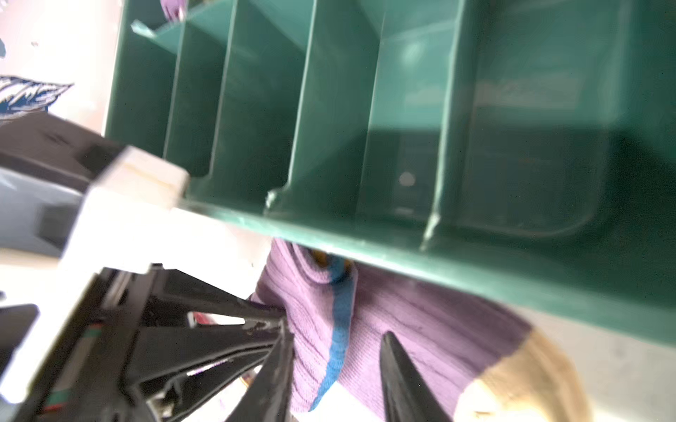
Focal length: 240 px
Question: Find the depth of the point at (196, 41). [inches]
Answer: approximately 6.9 in

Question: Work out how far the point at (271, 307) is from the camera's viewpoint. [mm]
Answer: approximately 152 mm

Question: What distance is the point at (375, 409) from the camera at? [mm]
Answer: approximately 142 mm

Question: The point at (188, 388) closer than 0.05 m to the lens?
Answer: no

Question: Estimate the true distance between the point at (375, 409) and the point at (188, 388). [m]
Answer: approximately 0.106 m

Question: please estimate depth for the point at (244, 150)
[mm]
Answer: approximately 148 mm

